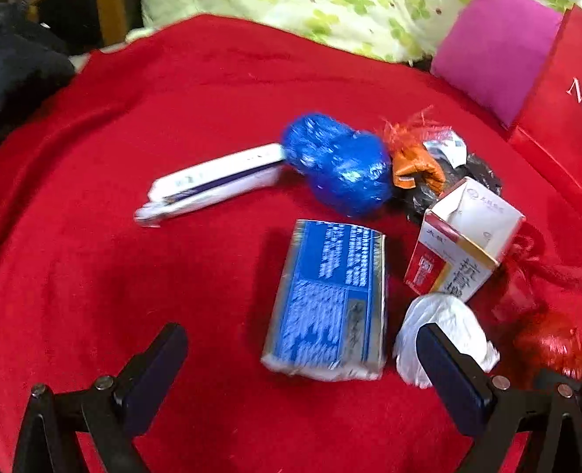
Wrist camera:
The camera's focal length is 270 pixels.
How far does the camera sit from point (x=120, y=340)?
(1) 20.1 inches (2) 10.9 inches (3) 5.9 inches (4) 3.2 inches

3

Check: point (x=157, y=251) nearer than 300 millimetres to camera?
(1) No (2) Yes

2

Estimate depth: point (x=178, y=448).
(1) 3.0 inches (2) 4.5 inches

2

